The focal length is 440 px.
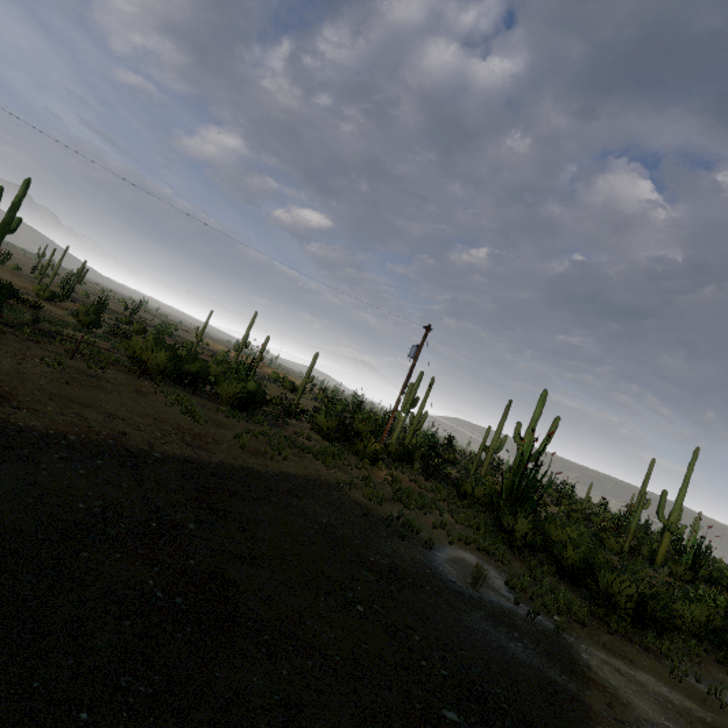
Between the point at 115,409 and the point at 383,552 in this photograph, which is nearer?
the point at 383,552

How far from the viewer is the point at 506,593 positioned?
11851 mm

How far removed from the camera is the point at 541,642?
30.7 feet

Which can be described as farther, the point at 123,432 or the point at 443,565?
the point at 443,565

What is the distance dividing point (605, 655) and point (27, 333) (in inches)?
823

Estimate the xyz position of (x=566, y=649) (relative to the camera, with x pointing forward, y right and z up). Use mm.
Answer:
(9689, 4401, -6179)

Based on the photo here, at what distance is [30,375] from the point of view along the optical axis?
39.2 feet

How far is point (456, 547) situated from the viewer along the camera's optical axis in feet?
47.3

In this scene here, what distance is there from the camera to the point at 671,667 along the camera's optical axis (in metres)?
11.0

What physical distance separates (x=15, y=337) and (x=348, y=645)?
16482 mm

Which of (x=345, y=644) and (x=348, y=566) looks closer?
(x=345, y=644)

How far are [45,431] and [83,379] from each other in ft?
22.5

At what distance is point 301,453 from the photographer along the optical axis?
18.5 m

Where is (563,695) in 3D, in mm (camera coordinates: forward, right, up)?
(7438, 3317, -5488)

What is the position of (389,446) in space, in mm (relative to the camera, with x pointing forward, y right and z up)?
(27236, 1598, -5086)

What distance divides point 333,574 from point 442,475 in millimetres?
21456

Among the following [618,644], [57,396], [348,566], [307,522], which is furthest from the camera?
[618,644]

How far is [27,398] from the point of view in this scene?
988cm

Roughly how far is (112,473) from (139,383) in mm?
10132

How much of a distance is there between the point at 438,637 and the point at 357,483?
1035 centimetres

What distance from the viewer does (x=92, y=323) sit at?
35.6 metres

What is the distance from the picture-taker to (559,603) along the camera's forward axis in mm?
12014

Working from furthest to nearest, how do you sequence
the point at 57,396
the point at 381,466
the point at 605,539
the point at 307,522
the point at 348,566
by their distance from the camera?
the point at 605,539
the point at 381,466
the point at 57,396
the point at 307,522
the point at 348,566
